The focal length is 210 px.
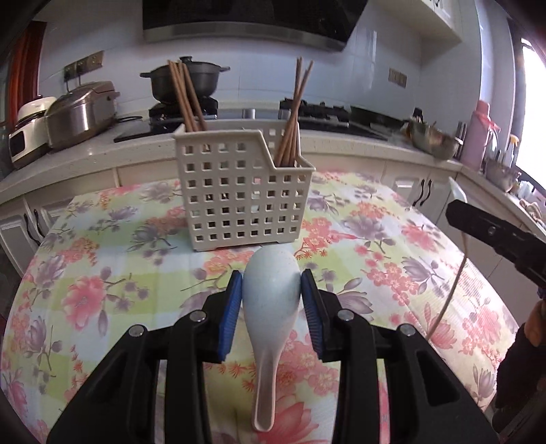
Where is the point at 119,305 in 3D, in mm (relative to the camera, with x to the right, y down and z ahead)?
(-166, 88, 172)

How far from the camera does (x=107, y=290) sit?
18.3 cm

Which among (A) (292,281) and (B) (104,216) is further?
(B) (104,216)

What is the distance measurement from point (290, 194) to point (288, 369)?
179 mm

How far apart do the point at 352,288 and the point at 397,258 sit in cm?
10.6

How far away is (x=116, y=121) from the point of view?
0.621 metres

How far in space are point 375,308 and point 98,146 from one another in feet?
2.073

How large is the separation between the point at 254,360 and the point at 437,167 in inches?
34.67

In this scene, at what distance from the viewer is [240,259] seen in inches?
9.89

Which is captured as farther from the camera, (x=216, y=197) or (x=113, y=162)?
(x=113, y=162)

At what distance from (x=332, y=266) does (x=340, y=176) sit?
0.320 meters

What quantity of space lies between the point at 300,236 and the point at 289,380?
0.197 meters

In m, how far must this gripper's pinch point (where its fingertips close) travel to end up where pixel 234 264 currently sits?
0.122

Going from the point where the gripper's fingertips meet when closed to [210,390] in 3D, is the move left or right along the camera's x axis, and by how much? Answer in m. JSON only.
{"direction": "left", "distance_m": 0.050}

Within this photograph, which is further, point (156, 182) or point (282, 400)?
point (156, 182)

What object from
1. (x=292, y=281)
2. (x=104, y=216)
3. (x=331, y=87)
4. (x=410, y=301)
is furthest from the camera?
(x=331, y=87)

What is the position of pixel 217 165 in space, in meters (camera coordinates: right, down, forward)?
(-0.053, -0.057, 0.193)

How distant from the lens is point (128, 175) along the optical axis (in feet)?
1.241

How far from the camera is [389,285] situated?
231 millimetres

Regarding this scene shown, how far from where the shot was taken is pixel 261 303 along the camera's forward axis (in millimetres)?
108

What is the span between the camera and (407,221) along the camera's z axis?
0.361 meters

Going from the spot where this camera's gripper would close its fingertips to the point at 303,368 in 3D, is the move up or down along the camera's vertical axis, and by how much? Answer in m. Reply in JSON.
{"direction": "down", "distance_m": 0.089}

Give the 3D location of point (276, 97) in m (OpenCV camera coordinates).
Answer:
(0.018, -0.610, 0.881)

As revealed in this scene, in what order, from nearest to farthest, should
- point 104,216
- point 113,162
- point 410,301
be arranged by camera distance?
point 410,301 → point 104,216 → point 113,162

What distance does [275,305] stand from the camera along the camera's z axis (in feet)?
0.353

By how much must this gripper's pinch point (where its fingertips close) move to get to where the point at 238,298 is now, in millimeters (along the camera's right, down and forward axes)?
(-18, 5, -21)

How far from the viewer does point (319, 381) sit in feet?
0.457
